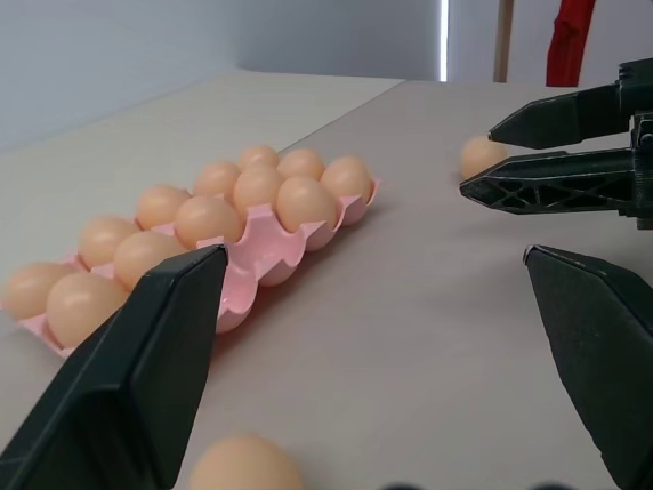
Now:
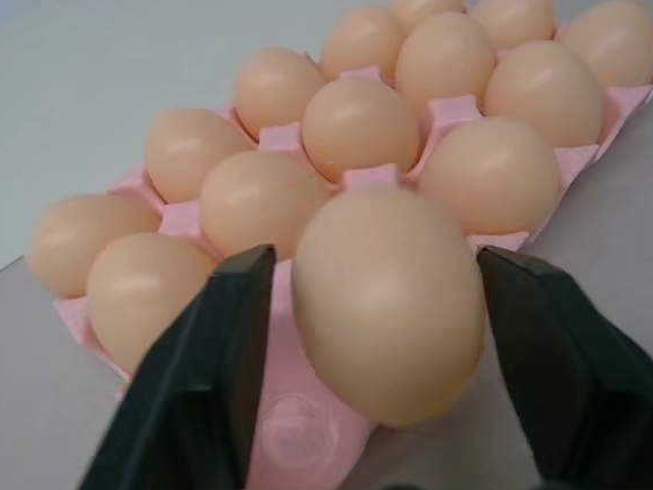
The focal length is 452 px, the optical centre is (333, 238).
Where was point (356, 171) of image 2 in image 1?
[203, 240]
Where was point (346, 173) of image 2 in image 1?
[197, 242]
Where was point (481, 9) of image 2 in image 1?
[283, 162]
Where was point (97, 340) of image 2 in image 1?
[48, 337]
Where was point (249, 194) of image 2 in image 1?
[142, 251]
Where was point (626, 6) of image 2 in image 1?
[351, 159]
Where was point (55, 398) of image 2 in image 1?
[9, 389]
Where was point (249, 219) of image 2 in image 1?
[142, 264]
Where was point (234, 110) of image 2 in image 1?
[136, 219]
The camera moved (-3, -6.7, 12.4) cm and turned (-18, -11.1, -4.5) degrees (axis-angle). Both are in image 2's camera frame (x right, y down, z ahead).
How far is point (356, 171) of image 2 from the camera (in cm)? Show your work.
Match in image 1: (203, 240)
Lens distortion: small
Corrected for the turn = (203, 240) rotated by (18, 11.1, 4.5) degrees = (296, 89)
Disparity in y = 89 - 171 = -82 px
Pixels from centre = 89 - 238 = -149 px
Depth = (focal length * move down - pixels from centre * move ahead) / disparity = (452 * (-6.7) - (-149) * 12.4) / (-82) = (-3028.4 - (-1847.6)) / (-82) = -1180.8 / (-82) = 14.4 cm
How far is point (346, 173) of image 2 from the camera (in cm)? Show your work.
Match in image 1: (197, 242)
Lens distortion: small
Corrected for the turn = (197, 242) rotated by (18, 11.1, 4.5) degrees = (290, 90)
Disparity in y = 90 - 173 = -83 px
Pixels from centre = 90 - 238 = -148 px
Depth = (focal length * move down - pixels from centre * move ahead) / disparity = (452 * (-6.7) - (-148) * 12.4) / (-83) = (-3028.4 - (-1835.2)) / (-83) = -1193.2 / (-83) = 14.4 cm
